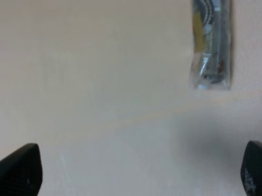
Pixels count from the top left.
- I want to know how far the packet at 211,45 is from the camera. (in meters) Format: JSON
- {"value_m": 0.255}
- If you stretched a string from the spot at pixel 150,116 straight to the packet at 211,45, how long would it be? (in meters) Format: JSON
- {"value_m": 0.105}
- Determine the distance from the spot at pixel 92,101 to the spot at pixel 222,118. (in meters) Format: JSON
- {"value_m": 0.154}
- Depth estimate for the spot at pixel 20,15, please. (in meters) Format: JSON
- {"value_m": 0.306}
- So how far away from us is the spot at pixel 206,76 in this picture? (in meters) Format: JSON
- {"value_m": 0.268}
